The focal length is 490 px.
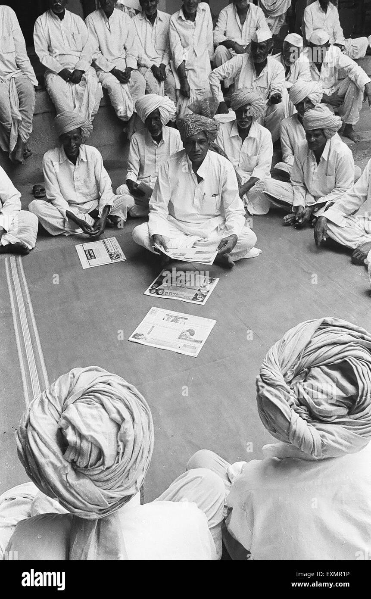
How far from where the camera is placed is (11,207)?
438cm

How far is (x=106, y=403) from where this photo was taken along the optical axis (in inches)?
48.2

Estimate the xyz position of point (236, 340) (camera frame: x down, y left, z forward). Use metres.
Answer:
(0.27, -0.33, 3.19)

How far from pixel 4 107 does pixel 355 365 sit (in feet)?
17.3

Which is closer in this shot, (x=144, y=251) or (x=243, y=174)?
(x=144, y=251)

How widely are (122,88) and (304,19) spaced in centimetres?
294

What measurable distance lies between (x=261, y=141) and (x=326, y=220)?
140 cm

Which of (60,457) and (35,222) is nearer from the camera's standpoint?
(60,457)

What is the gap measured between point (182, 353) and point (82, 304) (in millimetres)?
976

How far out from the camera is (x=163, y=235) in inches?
157

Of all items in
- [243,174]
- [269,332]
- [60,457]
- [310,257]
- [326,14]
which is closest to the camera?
[60,457]

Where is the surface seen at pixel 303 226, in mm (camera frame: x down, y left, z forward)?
(-680, -1103, 4598)

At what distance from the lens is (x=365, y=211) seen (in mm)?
4137

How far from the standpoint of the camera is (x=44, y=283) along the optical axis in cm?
392

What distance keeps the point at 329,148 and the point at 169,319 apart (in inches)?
89.4

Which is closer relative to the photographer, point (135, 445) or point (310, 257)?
point (135, 445)

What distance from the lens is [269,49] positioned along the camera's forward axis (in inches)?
241

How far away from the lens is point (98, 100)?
231 inches

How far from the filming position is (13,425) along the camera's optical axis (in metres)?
2.64

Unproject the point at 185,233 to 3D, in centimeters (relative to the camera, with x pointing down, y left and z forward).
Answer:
(-57, 0, 424)

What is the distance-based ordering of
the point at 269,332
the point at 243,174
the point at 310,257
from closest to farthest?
the point at 269,332
the point at 310,257
the point at 243,174

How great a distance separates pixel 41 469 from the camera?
1201 millimetres

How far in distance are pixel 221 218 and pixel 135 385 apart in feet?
6.25
